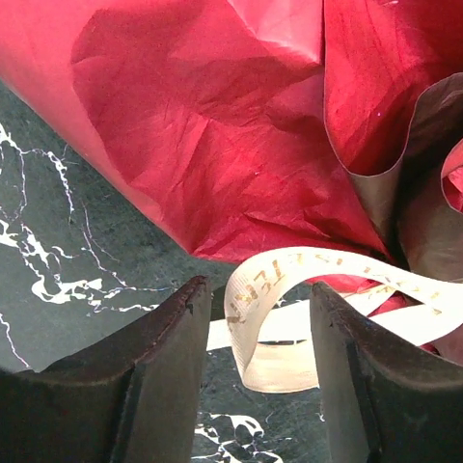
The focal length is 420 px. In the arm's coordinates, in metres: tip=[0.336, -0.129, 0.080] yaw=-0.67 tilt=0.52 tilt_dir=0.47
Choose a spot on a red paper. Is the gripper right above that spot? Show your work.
Red paper: pixel (174, 84)
Spot straight below the gripper: (254, 277)
Offset right in the image ~ -0.024 m
Offset up in the image ~ 0.068 m
Image right, in the arm's axes = (cos(yaw), sin(yaw)) = (cos(-0.67), sin(-0.67)) = (0.784, -0.621)
Image up, in the arm's axes = (-sin(yaw), cos(yaw)) = (0.621, 0.784)
Move = offset right * image right + offset up * image up = -0.024 * (0.784, -0.621) + 0.068 * (0.621, 0.784) = (0.023, 0.068) m
Target = tip + move = (0.336, -0.129) + (0.023, 0.068) = (0.359, -0.061) m
Distance to move = sqrt(0.023**2 + 0.068**2) = 0.072 m
Lined up (within 0.02 m)? 0.072 >= 0.02, so no
